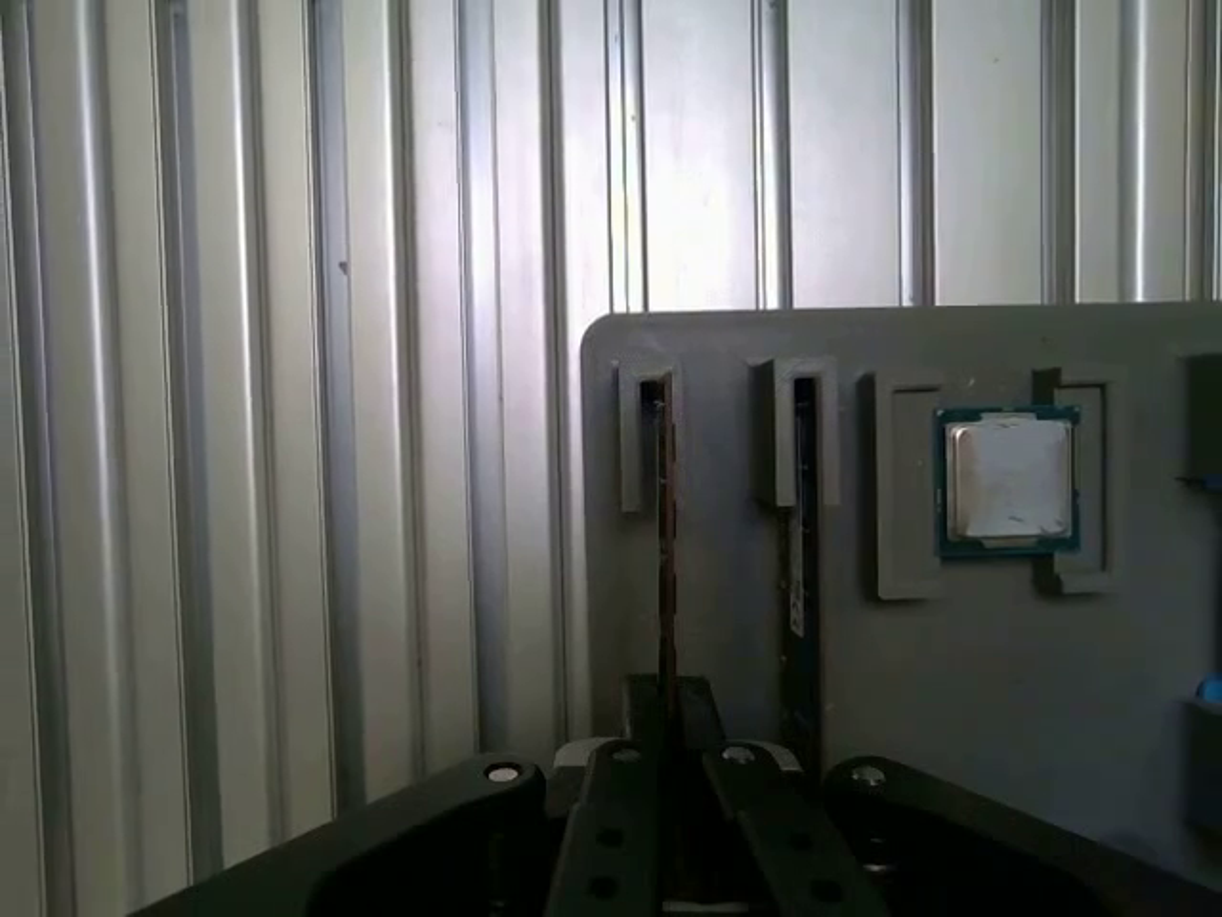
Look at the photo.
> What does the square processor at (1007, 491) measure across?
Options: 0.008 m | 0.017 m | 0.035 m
0.035 m
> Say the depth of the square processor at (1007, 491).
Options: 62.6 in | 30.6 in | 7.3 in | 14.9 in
7.3 in
